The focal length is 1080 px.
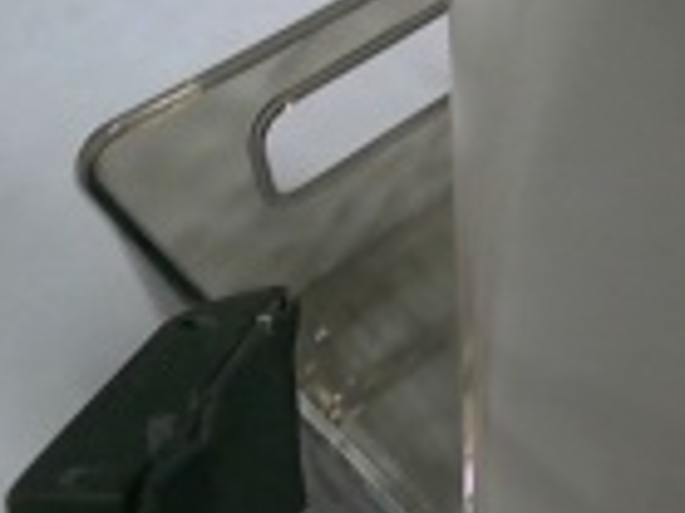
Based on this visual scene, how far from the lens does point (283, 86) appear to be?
0.221m

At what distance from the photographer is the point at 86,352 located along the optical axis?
10.60 inches

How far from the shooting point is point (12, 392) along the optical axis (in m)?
0.265

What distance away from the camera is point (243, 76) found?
8.47 inches

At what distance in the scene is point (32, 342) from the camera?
0.897ft

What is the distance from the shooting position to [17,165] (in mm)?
309

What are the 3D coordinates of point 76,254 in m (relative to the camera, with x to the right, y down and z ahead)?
(-0.065, 0.000, 0.288)

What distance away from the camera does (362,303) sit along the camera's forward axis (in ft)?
0.845

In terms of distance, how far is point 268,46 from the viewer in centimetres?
21.6

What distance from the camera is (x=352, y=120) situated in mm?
305

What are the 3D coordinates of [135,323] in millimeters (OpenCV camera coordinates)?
(-48, 16, 273)
